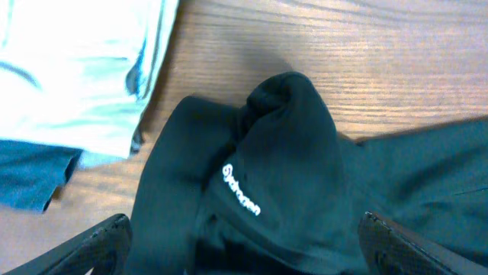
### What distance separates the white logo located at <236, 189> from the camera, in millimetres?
217 mm

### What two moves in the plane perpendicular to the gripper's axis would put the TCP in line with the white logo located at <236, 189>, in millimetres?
Left by 8 mm, down by 64 mm

